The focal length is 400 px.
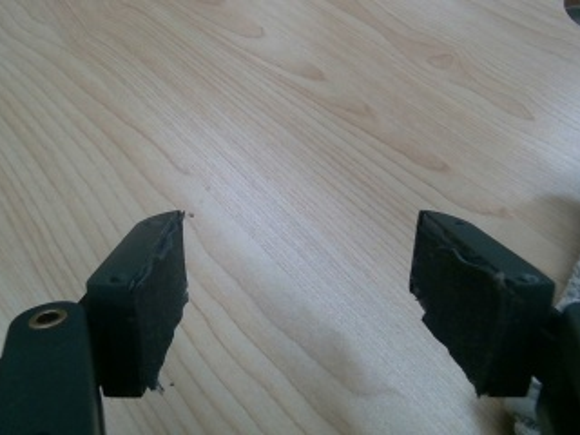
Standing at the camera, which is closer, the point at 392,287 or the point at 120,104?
the point at 392,287

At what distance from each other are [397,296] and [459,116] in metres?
0.105

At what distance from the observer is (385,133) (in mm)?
206

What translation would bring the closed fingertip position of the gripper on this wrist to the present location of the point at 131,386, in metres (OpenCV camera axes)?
(-0.029, 0.023, -0.047)

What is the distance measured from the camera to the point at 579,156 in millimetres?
200

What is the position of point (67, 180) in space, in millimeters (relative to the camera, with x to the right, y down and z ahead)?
(-112, -19, 193)

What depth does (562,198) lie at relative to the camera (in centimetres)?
19.0

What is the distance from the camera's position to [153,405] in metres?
0.149

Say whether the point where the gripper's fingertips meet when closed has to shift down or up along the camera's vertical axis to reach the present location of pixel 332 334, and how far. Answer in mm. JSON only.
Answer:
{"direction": "down", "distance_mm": 41}

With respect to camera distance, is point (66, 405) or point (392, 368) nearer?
point (66, 405)

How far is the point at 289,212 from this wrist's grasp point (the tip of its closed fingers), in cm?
7.4

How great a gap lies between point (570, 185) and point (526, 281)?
15.6 centimetres

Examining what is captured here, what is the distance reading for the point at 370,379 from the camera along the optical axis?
0.506ft

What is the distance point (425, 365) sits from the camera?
157mm

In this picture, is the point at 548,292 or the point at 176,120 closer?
the point at 548,292

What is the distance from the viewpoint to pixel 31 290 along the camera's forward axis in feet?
0.550

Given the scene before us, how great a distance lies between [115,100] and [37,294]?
112mm

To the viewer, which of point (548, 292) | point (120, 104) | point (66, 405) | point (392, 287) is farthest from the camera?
point (120, 104)

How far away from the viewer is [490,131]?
0.679 feet

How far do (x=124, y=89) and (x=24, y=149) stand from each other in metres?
0.062

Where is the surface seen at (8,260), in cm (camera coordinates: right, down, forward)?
(-13.0, 2.0, 17.3)

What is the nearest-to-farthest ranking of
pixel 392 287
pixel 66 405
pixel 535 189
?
pixel 66 405
pixel 392 287
pixel 535 189

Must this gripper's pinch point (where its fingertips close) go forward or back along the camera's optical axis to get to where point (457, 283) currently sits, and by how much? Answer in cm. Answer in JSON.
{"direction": "back", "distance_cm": 3.1}

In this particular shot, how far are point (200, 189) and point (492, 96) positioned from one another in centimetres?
16.3

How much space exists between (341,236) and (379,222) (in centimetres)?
1.9

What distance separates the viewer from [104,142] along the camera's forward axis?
0.203 m

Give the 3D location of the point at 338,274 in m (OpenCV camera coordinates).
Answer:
(0.021, 0.025, 0.173)
